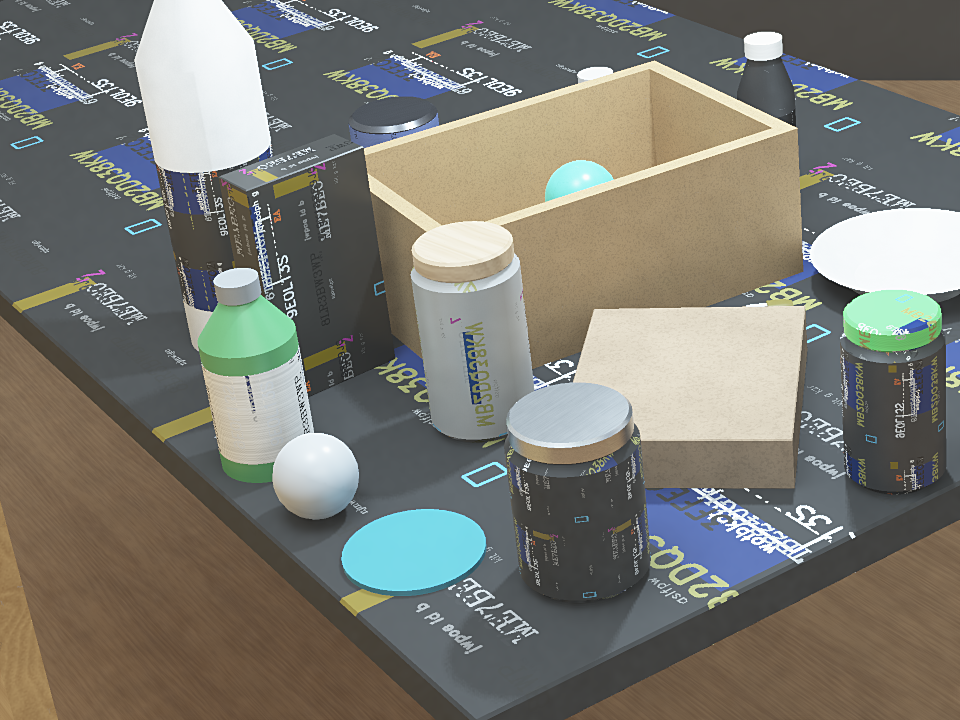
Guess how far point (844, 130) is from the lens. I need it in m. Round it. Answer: approximately 1.8 m
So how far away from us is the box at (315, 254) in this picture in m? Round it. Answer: approximately 1.5 m
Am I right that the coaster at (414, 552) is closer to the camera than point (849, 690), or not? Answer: yes
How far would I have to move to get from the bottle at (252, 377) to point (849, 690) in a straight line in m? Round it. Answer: approximately 1.1 m
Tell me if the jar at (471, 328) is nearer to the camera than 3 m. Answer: yes
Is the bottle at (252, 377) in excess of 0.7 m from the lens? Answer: yes
